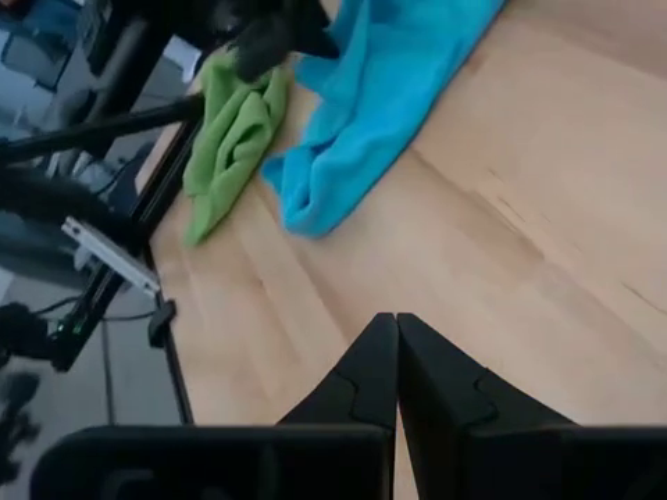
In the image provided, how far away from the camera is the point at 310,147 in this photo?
411 millimetres

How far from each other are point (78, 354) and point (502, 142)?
740 millimetres

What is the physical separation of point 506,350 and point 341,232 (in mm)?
176

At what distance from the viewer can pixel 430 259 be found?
12.11 inches

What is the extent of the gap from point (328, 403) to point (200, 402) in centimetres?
43.2

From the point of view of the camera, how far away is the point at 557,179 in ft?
0.847

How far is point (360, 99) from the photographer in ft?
1.286

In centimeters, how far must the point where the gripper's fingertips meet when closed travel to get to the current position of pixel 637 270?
17.2

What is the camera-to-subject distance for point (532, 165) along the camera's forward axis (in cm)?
27.3

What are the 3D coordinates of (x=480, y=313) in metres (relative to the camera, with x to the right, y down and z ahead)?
(0.089, 0.038, 0.267)

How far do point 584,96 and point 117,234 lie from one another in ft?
1.981

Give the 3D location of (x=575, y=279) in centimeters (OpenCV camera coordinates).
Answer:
(13.0, 1.6, 23.4)

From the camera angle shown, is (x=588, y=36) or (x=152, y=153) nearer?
(x=588, y=36)

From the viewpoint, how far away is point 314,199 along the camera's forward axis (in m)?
0.378

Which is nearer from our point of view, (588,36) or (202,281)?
(588,36)

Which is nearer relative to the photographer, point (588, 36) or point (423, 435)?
point (423, 435)

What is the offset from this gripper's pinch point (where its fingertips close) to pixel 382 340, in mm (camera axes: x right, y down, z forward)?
(-7, -2, -22)

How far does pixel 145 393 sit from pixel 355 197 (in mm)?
362

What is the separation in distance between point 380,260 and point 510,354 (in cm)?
12.5

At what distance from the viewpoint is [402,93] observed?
0.362 meters

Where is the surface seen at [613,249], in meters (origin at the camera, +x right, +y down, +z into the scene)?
(0.146, 0.000, 0.225)

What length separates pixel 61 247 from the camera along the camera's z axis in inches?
69.12

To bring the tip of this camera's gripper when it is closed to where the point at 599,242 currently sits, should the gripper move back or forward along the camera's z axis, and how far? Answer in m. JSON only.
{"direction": "forward", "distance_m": 0.123}

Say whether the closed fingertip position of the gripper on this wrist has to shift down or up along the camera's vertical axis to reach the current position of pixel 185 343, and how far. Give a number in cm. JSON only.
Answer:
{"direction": "down", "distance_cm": 8.5}

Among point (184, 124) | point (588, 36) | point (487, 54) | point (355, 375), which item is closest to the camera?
point (355, 375)

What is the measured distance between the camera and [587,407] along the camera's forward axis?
212 mm

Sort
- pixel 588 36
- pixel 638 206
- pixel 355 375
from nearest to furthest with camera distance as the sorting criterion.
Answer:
pixel 355 375, pixel 638 206, pixel 588 36
